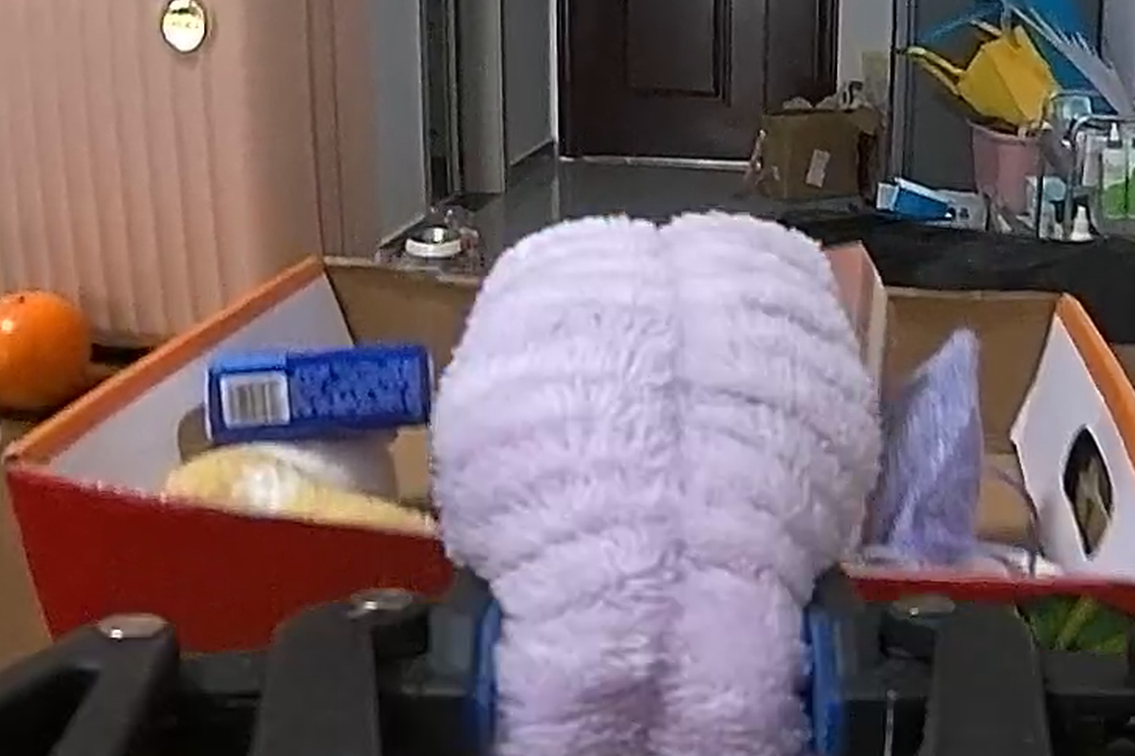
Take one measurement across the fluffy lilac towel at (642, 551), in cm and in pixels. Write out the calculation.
True span ≈ 4.1 cm
Edge pixels: (439, 531), (829, 570)
Span in the image = √((829 − 439)² + (570 − 531)²) = 392 px
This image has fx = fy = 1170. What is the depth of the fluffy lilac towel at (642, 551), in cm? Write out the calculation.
Distance = focal length × true span / span in the image = 1170 × 4.1 / 392 = 12.2 cm
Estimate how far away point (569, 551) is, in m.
0.109
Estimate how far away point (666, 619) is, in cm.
10.5
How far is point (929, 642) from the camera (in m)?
0.099
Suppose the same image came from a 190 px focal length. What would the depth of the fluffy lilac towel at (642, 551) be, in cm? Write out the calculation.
Distance = focal length × true span / span in the image = 190 × 4.1 / 392 = 2.0 cm
